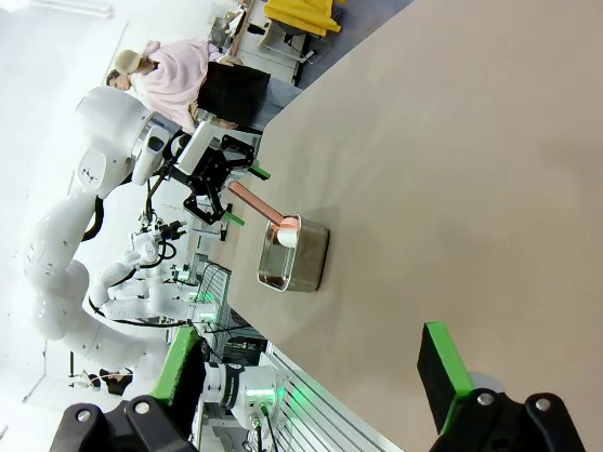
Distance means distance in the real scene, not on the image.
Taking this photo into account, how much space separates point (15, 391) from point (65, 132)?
308.0 cm

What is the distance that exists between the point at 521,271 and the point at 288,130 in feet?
2.624

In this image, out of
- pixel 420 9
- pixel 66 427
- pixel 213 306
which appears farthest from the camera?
pixel 213 306

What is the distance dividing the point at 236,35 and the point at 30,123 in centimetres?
262.9

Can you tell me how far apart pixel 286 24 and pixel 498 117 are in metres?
3.162

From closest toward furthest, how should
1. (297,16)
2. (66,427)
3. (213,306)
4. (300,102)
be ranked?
1. (66,427)
2. (300,102)
3. (213,306)
4. (297,16)

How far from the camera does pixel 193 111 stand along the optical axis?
84.60 inches

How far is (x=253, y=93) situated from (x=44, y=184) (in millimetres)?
3098

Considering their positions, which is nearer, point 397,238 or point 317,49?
point 397,238

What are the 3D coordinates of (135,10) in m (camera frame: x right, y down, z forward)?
(-2.111, -2.718, 4.141)

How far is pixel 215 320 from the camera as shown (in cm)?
216.2

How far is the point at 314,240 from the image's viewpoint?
0.604 m

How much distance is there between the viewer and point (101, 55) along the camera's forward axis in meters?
4.058

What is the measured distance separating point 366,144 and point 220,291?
1.951 m

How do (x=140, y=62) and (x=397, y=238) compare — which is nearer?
(x=397, y=238)

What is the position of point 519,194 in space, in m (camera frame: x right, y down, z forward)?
(0.185, -0.028, 0.299)

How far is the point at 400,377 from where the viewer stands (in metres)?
0.386

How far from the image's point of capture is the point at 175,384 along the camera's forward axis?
10.4 cm

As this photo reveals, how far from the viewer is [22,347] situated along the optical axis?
12.043 ft

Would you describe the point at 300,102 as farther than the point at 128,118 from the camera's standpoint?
Yes

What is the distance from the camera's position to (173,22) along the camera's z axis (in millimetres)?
4372

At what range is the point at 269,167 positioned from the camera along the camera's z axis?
1.080 m

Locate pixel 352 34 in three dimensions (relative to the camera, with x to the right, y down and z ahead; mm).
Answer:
(388, -1516, 2833)
